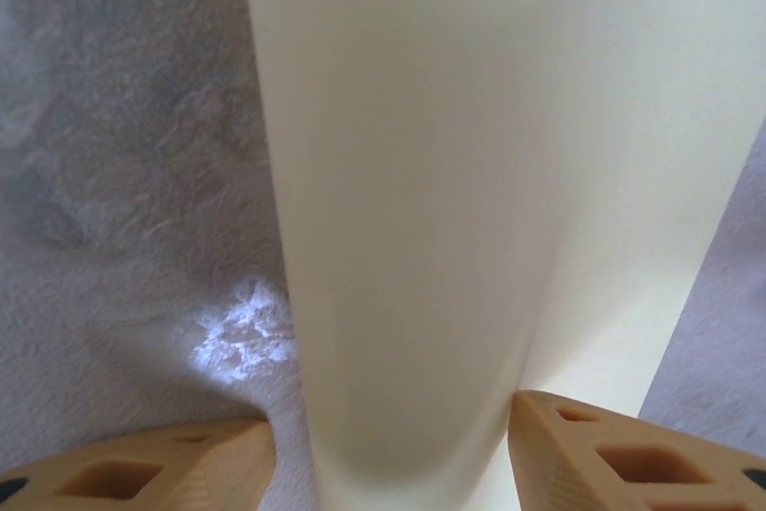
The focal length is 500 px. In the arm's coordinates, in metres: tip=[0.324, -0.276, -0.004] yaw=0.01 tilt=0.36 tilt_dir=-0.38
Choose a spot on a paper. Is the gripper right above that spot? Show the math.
Paper: pixel (479, 158)
Going straight down, the gripper lands at: (374, 415)
Error right in the image ≈ 0.015 m
Error up in the image ≈ 0.051 m
Image right, in the arm's axes = (cos(yaw), sin(yaw)) = (cos(0.01), sin(0.01)) = (1.000, 0.010)
Image up, in the arm's axes = (-sin(yaw), cos(yaw)) = (-0.010, 1.000)
Move = error right · image right + error up · image up = 0.015 · (1.000, 0.010) + 0.051 · (-0.010, 1.000) = (0.014, 0.051) m
New position = tip + move = (0.324, -0.276) + (0.014, 0.051) = (0.338, -0.225) m
Length of the move = √(0.014² + 0.051²) = 0.053 m
Lined up (within 0.02 m)? 0.053 ≥ 0.02, so no
